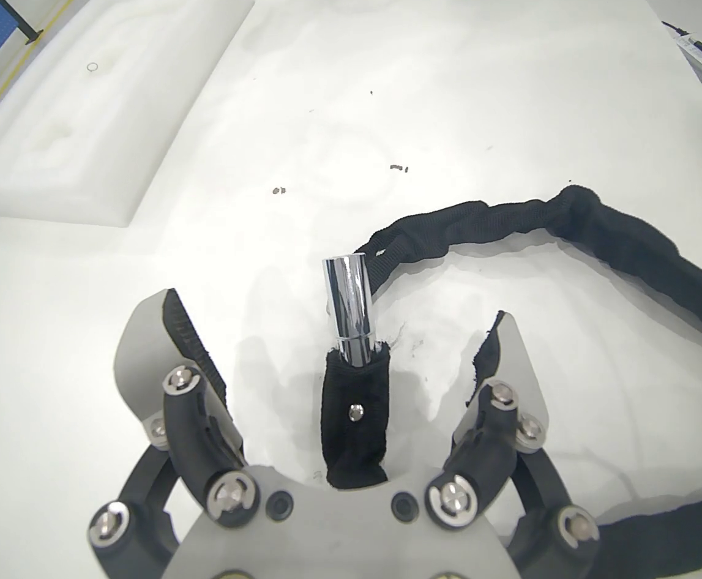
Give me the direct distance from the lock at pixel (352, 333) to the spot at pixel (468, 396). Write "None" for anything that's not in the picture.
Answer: 6.6 cm
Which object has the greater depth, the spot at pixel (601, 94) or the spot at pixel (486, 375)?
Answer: the spot at pixel (601, 94)
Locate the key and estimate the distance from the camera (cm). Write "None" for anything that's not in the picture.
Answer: None
